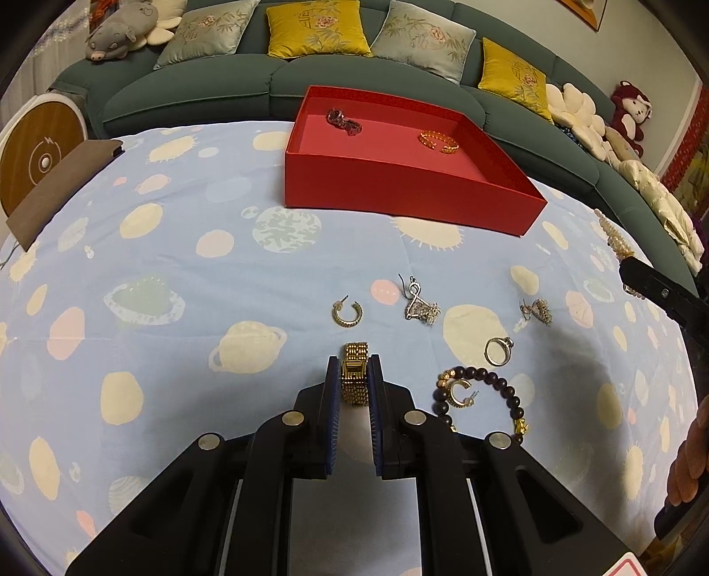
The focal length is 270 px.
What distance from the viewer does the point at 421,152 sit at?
0.31m

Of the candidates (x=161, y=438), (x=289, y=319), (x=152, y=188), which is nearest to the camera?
(x=161, y=438)

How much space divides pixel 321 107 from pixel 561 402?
0.44 m

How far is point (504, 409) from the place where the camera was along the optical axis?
144 mm

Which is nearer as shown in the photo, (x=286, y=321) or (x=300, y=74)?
(x=286, y=321)

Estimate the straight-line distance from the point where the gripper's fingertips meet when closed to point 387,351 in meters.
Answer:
0.03

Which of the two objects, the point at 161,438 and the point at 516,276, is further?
the point at 516,276

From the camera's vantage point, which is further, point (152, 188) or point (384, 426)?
point (152, 188)

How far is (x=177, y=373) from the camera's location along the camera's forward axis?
0.12 metres

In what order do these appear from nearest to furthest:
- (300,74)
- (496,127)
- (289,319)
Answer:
(289,319) < (300,74) < (496,127)

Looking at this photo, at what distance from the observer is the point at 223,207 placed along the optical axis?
197mm

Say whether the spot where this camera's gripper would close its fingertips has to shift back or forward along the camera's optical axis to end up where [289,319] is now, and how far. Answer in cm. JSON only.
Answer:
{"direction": "forward", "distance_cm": 2.5}

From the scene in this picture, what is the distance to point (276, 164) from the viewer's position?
240 millimetres

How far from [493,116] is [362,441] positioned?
3.334 feet

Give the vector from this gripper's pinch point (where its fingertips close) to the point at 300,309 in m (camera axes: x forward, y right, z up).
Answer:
(0.030, -0.032, 0.028)

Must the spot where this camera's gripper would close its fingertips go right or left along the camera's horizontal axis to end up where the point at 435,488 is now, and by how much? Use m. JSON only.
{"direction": "right", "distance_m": 0.018}

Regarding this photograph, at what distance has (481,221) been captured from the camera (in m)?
0.23

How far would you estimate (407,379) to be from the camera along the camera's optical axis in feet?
0.48

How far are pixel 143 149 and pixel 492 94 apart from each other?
48.83 inches

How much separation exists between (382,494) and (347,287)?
12.3 centimetres

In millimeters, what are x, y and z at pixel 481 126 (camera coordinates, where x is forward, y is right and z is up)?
(719, 419, 573)

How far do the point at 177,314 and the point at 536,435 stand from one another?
0.790 feet

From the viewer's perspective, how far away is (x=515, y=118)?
0.72m

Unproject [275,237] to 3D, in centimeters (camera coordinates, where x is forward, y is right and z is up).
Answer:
(18.8, -5.7, 4.3)

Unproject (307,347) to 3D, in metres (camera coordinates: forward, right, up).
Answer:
(0.147, -0.026, -0.027)

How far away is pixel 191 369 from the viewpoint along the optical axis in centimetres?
12.6

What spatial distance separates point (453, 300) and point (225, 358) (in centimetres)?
15.0
